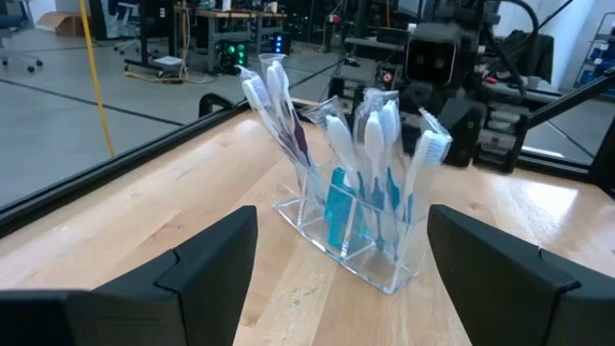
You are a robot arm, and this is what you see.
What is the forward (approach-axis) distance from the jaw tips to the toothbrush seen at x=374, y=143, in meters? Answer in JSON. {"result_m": 0.162}
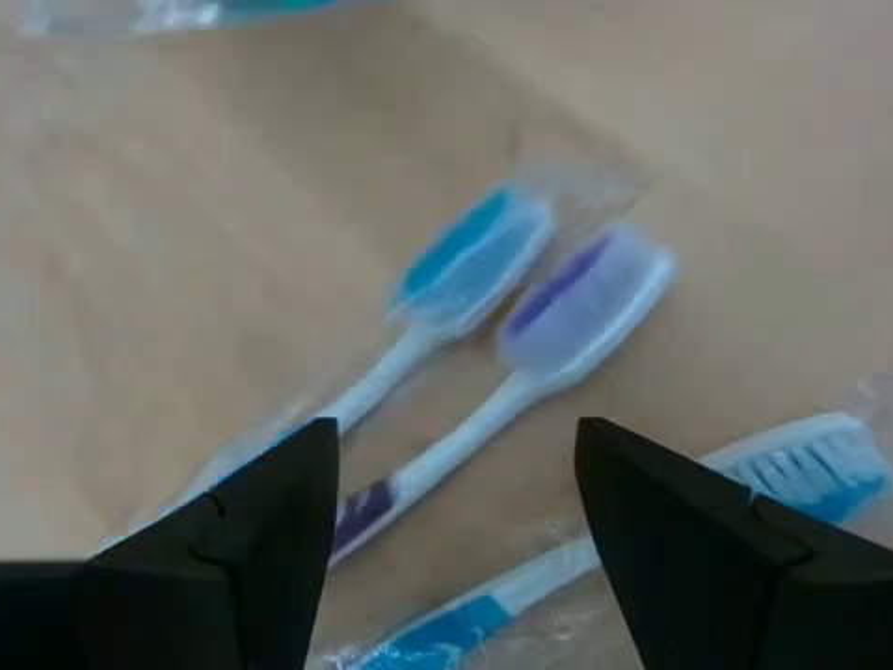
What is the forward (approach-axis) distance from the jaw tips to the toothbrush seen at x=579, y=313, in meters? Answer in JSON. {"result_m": 0.012}
